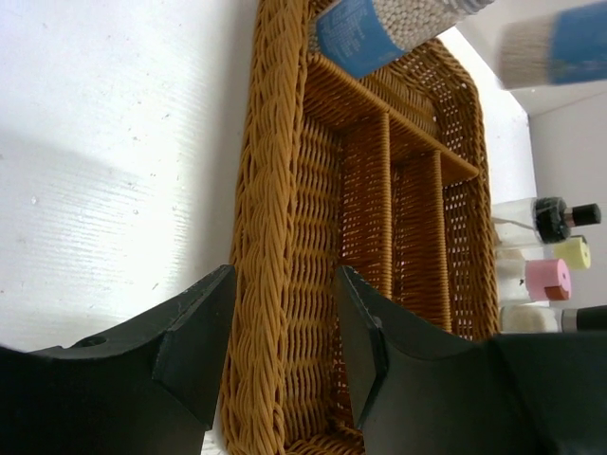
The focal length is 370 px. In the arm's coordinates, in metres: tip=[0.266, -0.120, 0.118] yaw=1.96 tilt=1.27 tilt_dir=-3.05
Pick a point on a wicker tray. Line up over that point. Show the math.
Wicker tray: pixel (363, 175)
Going straight down, the gripper lands at: (176, 294)
Offset right in the image ~ 0.135 m
Offset up in the image ~ 0.102 m
Image right, in the arm's axes = (cos(yaw), sin(yaw)) = (cos(1.96), sin(1.96)) = (-0.379, 0.925)
Image up, in the arm's axes = (-sin(yaw), cos(yaw)) = (-0.925, -0.379)
Move = offset right * image right + offset up * image up = 0.135 * (-0.379, 0.925) + 0.102 * (-0.925, -0.379) = (-0.146, 0.086) m
Target = tip + move = (0.266, -0.120) + (-0.146, 0.086) = (0.120, -0.034) m
Length of the move = sqrt((-0.146)**2 + 0.086**2) = 0.169 m
Lined up to begin with (within 0.02 m)? 0.169 >= 0.02, so no
